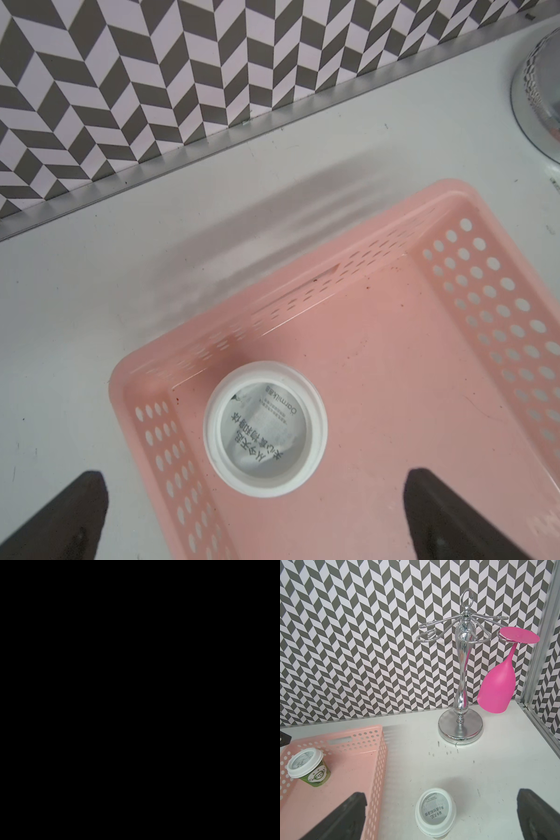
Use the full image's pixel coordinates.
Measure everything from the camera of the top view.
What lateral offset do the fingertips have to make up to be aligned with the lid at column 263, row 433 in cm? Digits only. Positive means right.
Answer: 1.6
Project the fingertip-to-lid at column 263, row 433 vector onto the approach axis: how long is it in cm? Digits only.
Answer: 6.7
